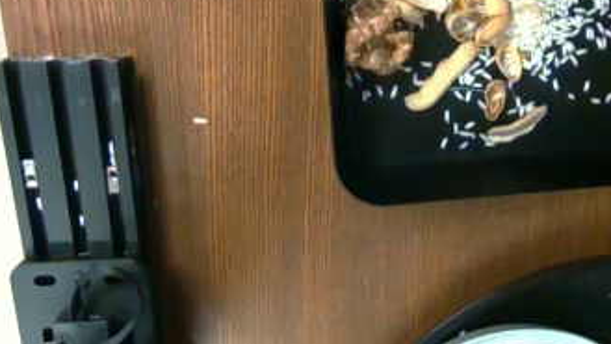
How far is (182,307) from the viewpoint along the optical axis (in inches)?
14.20

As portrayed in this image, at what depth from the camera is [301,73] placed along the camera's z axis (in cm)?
31.9

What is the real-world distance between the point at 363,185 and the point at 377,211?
0.03 metres

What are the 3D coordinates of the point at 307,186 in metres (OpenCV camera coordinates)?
(0.002, 0.008, 0.338)

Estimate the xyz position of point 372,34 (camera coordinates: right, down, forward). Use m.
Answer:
(0.033, -0.066, 0.288)

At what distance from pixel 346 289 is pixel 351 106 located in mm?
109

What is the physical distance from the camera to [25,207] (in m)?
0.32

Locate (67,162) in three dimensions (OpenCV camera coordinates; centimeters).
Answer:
(-11.9, -0.5, 32.0)

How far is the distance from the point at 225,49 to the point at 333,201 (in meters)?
0.10

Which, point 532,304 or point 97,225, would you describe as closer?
point 97,225

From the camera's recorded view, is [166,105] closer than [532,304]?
Yes

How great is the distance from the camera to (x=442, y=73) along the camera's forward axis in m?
0.31

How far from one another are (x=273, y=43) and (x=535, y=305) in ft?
0.72

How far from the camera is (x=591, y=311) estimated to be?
0.36m

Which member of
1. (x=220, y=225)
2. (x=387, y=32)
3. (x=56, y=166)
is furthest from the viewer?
(x=220, y=225)

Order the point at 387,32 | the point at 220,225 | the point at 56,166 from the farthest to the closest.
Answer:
the point at 220,225, the point at 56,166, the point at 387,32

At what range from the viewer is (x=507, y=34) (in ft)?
1.01

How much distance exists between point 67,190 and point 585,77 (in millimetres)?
282

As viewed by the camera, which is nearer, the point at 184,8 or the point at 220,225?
the point at 184,8

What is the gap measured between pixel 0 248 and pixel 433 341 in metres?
0.25

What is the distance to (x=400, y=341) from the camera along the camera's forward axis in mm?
368

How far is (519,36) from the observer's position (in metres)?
0.31

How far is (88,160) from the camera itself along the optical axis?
1.035 ft
